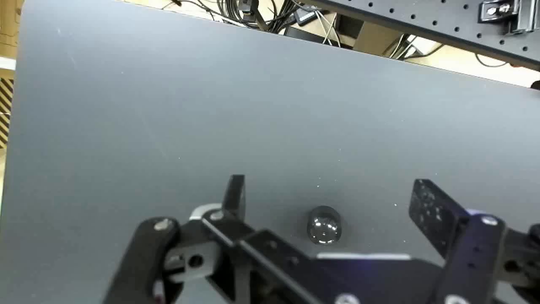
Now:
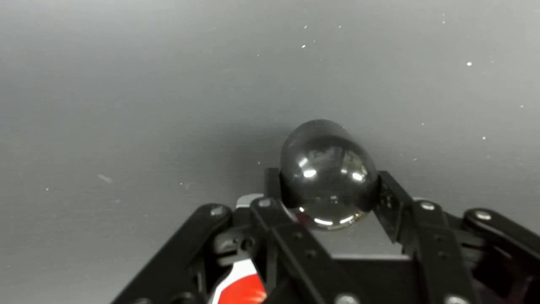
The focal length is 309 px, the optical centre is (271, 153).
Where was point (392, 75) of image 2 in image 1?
[358, 204]
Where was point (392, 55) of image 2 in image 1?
[358, 195]
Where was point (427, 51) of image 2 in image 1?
[375, 196]
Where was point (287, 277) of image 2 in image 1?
on the gripper
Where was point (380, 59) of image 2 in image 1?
[352, 197]
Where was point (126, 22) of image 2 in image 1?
[242, 166]
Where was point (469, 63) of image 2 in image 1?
[395, 204]
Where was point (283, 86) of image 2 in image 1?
[306, 202]
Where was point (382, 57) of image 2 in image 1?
[354, 196]
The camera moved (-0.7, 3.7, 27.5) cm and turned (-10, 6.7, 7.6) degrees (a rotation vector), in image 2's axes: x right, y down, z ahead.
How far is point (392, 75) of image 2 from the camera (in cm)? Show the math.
Match in image 1: (358, 204)
Lens distortion: small
With the camera's turn undone = (358, 204) rotated by (10, -6.7, -7.6) degrees = (322, 140)
Shift in x = 322 − 392 = -70 px
Pixels from centre = 322 − 271 = 51 px
Depth = (focal length × move right − pixels from centre × move ahead) / shift = (309 × (-0.7) − 51 × 27.5) / (-70) = (-216.3 − 1402.5) / (-70) = -1618.8 / (-70) = 23.1 cm
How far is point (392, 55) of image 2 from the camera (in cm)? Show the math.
Match in image 1: (358, 195)
Lens distortion: small
With the camera's turn undone = (358, 195) rotated by (10, -6.7, -7.6) degrees = (321, 131)
Shift in y = 131 − 55 = 76 px
Pixels from centre = 131 − 153 = -22 px
Depth = (focal length × move down − pixels from centre × move ahead) / shift = (309 × 3.7 − (-22) × 27.5) / 76 = (1143.3 − (-605)) / 76 = 1748.3 / 76 = 23.0 cm
